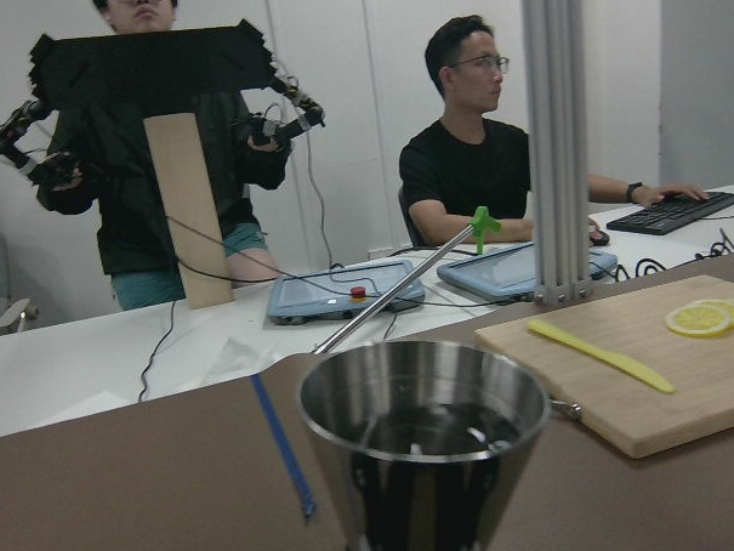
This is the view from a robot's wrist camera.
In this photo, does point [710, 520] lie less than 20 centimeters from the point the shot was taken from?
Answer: no
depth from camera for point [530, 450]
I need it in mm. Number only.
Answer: 194
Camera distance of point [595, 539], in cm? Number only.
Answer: 34.7
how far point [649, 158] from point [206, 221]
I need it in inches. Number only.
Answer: 78.8
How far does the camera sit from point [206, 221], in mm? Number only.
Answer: 1149
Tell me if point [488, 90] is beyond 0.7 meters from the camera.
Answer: yes
